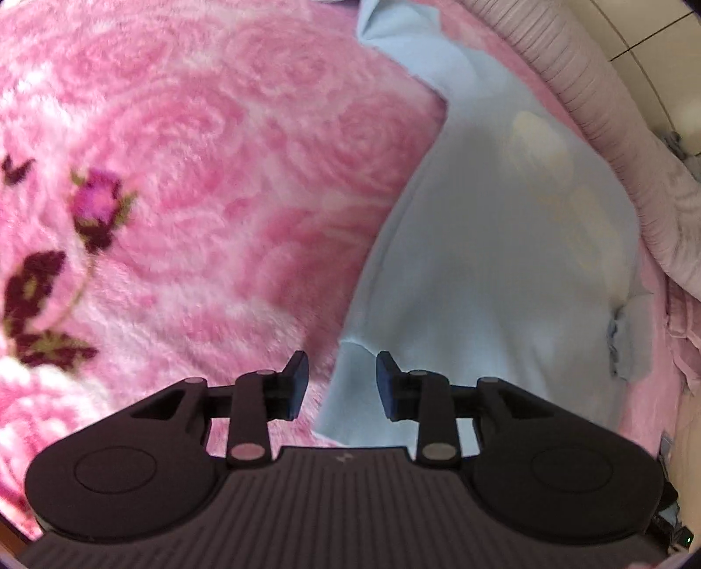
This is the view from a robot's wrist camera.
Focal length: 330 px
distance camera the spot at pixel column 313, row 302
Reply in plain English.
Answer: Estimated at 18.3 centimeters.
If I'm looking through this camera, how far away is the spot at pixel column 497, row 43? Reply in plain English.
Answer: It's roughly 37.9 centimeters from the lens.
What depth does the camera see the spot at pixel column 237, row 289 at? Reply in plain English.
Answer: Looks like 16.6 centimeters.
From where this photo was taken, how far away is the spot at pixel column 135, row 310? Reply in plain English.
Answer: The depth is 13.8 centimeters.
Please tell me whether the spot at pixel column 366, row 184 or the spot at pixel column 287, row 537 is farther from the camera. Reply in plain English.
Answer: Probably the spot at pixel column 366, row 184.
Along the viewing direction, how far away is the spot at pixel column 121, row 79? Reply in plain English.
Answer: Maybe 15.0 centimeters.
